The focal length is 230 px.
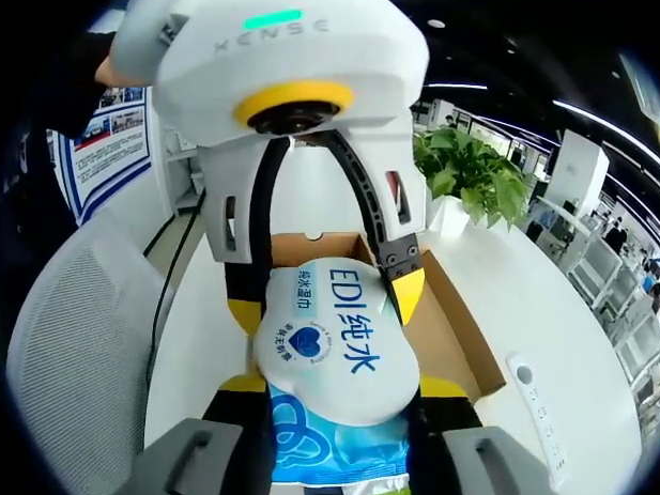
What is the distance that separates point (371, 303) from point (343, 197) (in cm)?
65.2

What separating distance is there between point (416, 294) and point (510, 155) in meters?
6.624

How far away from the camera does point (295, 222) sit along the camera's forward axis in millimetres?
569

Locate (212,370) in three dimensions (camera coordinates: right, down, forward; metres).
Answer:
(-0.162, 0.160, 0.241)

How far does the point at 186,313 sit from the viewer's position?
0.310 metres

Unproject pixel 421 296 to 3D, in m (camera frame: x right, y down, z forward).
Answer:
(0.158, 0.083, 0.359)

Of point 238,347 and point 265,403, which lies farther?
point 238,347

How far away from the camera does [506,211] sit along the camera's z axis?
0.411 metres

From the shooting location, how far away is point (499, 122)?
4001mm

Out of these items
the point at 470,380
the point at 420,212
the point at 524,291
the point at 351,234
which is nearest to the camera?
the point at 420,212

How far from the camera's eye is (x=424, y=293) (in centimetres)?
36.5

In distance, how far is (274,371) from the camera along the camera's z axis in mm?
82

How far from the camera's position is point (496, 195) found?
1.360 feet

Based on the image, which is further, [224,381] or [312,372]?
[224,381]

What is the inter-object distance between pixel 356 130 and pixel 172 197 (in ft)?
8.666

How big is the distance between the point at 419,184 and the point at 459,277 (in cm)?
43.4

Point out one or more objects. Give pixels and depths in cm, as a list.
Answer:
- pack (333, 352): 8.7 cm
- box (451, 325): 30.9 cm
- potted plant (472, 175): 45.0 cm

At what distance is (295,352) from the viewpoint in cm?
8.7
